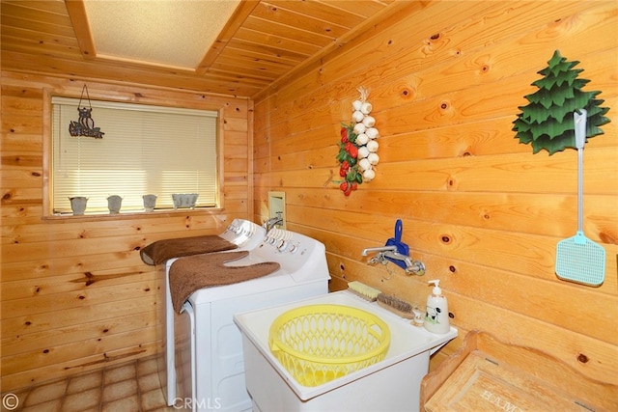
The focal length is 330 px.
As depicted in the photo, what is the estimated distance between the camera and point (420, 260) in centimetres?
135

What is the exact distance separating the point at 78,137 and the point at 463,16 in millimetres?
2460

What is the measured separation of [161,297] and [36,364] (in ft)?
3.43

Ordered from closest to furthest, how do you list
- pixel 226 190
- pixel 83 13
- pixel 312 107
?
pixel 83 13 → pixel 312 107 → pixel 226 190

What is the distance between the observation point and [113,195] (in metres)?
2.43

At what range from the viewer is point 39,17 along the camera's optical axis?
4.85ft

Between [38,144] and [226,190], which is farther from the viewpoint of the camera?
[226,190]

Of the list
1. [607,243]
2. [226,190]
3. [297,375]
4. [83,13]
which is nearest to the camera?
[607,243]

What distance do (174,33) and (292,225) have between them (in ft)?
4.30

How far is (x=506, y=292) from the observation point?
1.06 metres

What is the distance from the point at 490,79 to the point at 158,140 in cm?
231

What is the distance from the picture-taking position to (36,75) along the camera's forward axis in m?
2.16

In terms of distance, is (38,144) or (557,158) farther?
(38,144)

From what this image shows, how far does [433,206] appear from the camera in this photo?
1295mm

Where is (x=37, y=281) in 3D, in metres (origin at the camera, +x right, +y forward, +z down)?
(-1.81, 2.22, 0.50)

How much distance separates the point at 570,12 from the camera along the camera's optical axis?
0.90 meters

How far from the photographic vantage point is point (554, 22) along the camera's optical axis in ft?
3.04

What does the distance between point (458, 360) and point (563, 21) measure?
1.03 meters

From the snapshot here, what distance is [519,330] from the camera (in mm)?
1030

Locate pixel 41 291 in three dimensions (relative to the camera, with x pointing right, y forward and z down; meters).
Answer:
(-1.80, 2.23, 0.58)

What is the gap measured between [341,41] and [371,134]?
1.86ft

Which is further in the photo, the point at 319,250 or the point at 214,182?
the point at 214,182

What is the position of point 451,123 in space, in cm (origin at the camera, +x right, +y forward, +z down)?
(52, 122, -30)
